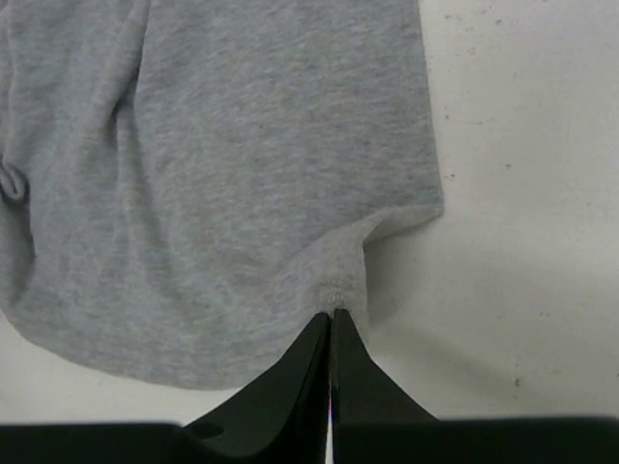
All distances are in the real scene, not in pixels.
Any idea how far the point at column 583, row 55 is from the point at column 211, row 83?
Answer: Best guess: 6.1 inches.
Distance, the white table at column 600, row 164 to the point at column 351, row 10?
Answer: 4.2 inches
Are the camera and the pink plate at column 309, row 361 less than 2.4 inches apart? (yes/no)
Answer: I can't see the pink plate here.
